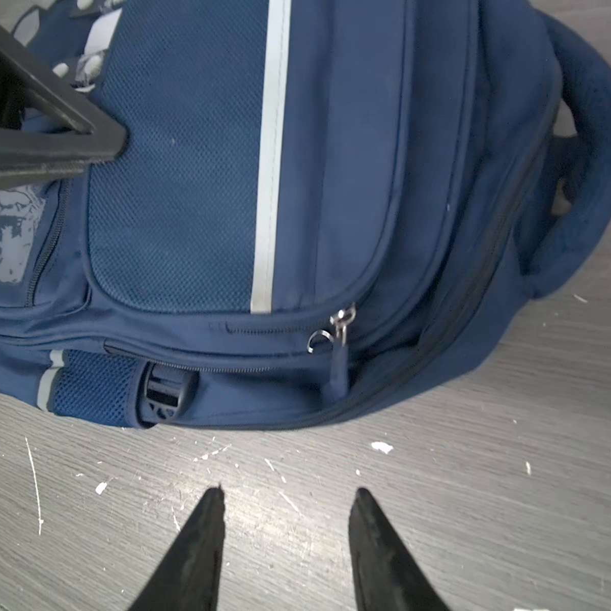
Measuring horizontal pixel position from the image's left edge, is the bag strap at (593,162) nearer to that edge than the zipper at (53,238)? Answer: no
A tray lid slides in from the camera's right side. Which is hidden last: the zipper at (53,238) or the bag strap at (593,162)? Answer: the zipper
